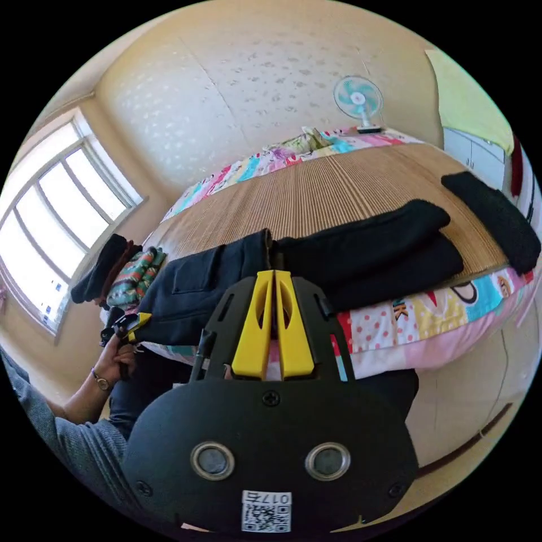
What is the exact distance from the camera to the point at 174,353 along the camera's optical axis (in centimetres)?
28.5

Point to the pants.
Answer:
(316,257)

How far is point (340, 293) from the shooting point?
7.72 inches

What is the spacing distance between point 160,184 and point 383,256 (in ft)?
7.084

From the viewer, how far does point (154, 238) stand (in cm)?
83.9

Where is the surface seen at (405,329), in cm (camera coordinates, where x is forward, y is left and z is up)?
(14.6, -16.5, -6.4)

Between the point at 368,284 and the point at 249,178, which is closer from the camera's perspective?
the point at 368,284

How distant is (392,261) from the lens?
181mm

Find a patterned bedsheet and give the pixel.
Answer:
(428, 316)

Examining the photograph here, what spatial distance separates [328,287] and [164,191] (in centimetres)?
212.2

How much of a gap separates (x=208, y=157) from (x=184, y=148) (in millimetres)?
262

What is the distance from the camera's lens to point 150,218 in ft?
4.387

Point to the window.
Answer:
(51, 225)

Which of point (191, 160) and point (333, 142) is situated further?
point (191, 160)

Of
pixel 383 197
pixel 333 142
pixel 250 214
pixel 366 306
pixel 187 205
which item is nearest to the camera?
pixel 366 306

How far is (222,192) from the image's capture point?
76.0 cm

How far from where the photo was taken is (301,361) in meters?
0.062

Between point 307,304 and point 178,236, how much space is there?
0.715 m

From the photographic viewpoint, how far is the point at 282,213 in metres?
0.394

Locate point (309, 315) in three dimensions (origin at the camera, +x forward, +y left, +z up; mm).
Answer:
(81, -20, -20)
